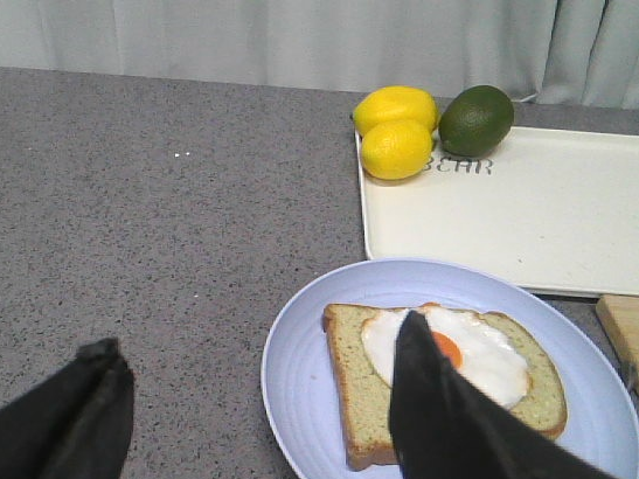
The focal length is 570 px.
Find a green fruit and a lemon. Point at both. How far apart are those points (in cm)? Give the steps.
Green fruit: at (474, 123), depth: about 57.2 cm
Lemon: at (396, 146), depth: about 53.8 cm
Offset in the image plane: about 9.0 cm
Depth offset = 57.2 - 53.8 = 3.4 cm
Total distance = sqrt(offset in the image plane^2 + depth offset^2) = sqrt(9.0^2 + 3.4^2) = 9.6 cm
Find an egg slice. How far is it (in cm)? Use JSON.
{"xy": [479, 351], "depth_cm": 36.7}
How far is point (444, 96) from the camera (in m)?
0.734
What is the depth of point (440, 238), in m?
0.504
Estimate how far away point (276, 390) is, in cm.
35.1
